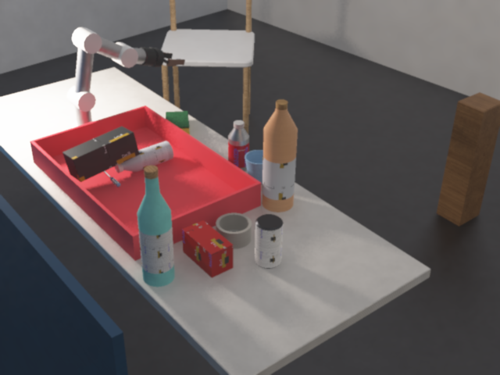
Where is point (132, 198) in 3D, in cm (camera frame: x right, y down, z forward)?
(-32.9, 3.0, 194.3)

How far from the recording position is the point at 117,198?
6.361 feet

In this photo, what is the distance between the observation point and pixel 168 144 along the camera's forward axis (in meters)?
2.090

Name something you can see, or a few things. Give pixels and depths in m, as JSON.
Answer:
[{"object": "bottle", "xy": [148, 158], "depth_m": 2.044}]

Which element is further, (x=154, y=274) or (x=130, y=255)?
(x=130, y=255)

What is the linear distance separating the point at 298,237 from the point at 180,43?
72.13 inches

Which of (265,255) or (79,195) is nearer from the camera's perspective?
(265,255)

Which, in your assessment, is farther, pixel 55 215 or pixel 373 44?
pixel 373 44

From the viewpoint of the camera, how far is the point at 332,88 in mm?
4051

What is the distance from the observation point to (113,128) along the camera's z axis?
222.6 cm

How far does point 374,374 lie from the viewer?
7.260ft

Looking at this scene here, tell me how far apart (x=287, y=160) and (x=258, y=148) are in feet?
5.360

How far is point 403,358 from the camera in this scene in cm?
227.1

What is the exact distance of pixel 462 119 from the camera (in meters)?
2.702

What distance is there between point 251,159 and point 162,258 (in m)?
0.544

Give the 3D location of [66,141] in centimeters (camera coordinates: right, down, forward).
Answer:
(-56.6, -14.1, 213.5)

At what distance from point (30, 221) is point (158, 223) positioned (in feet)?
5.029

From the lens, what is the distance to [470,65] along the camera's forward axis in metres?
3.909
